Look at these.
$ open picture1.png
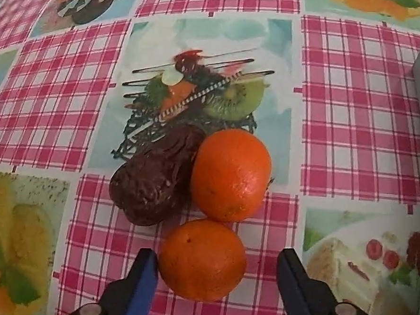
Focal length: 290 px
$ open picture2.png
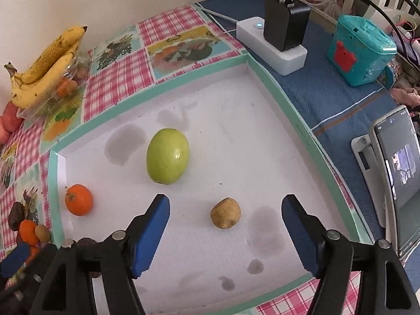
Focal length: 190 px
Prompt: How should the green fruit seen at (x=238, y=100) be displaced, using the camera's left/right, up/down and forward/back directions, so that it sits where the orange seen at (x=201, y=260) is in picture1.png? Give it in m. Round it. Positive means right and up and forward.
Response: (-0.02, -0.07, -0.05)

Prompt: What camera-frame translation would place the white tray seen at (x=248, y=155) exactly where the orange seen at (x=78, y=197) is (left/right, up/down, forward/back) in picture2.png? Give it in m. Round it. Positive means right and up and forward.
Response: (-0.17, -0.04, -0.03)

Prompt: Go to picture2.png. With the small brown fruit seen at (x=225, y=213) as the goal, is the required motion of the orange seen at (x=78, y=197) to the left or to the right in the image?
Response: right

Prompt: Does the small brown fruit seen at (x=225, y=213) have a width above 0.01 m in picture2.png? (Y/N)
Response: Y.

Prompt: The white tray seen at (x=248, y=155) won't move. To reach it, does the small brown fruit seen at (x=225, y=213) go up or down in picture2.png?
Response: up

